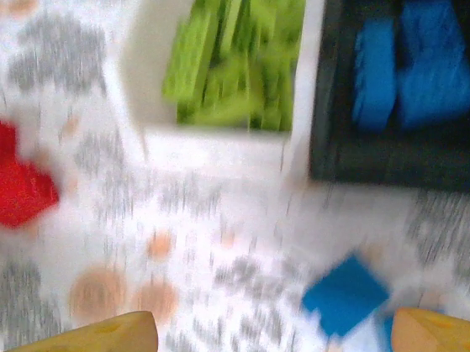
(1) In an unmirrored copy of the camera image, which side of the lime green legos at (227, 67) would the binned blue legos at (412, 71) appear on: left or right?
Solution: Right
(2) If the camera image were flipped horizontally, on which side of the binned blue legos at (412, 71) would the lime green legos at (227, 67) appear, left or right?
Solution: Right
